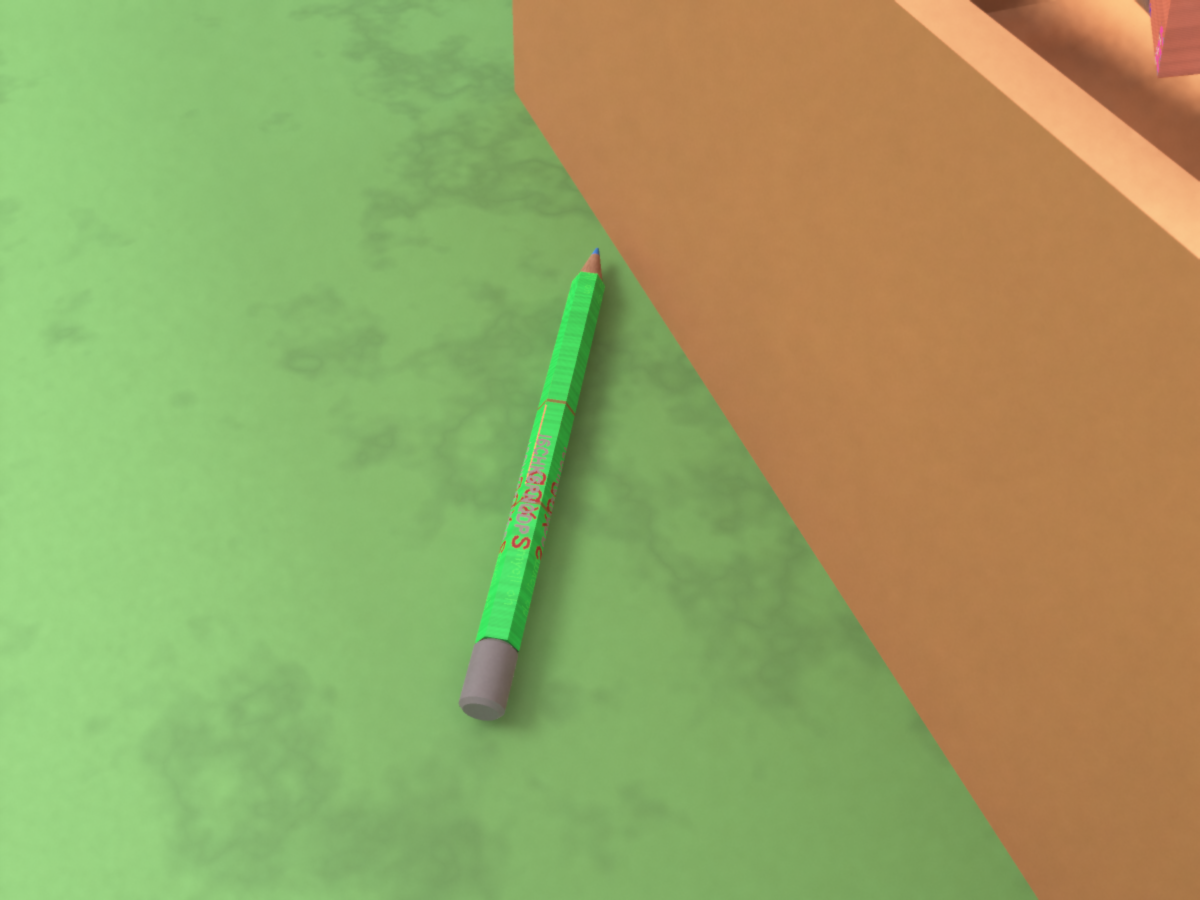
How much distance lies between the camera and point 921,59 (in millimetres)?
154

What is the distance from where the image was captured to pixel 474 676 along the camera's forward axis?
201 millimetres

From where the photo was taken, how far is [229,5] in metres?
0.382

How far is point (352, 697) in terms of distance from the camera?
0.679ft

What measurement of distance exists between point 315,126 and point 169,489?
0.152 m

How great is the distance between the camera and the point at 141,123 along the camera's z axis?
0.331 meters

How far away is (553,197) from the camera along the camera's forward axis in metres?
0.316

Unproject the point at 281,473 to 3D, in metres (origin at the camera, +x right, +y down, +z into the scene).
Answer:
(-0.077, 0.006, 0.243)

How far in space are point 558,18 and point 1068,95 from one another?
0.188 m

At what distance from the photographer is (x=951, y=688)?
19.5cm

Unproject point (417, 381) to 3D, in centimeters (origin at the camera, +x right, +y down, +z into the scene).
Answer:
(-4.8, -1.8, 26.4)

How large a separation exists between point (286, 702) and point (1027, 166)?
16.7 cm

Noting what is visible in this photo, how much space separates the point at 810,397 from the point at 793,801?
0.083 m

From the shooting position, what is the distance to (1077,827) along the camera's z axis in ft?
0.559

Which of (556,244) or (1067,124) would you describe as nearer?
(1067,124)

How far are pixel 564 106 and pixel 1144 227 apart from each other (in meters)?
0.216

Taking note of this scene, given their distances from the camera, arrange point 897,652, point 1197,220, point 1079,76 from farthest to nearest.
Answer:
point 1079,76 > point 897,652 > point 1197,220

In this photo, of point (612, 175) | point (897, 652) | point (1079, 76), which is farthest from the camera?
point (1079, 76)

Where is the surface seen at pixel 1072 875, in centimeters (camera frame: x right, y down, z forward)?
(8.2, 7.4, 17.5)

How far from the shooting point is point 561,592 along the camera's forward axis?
8.85 inches

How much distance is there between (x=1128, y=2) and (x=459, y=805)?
16.09 inches

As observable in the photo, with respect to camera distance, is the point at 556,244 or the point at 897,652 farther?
the point at 556,244
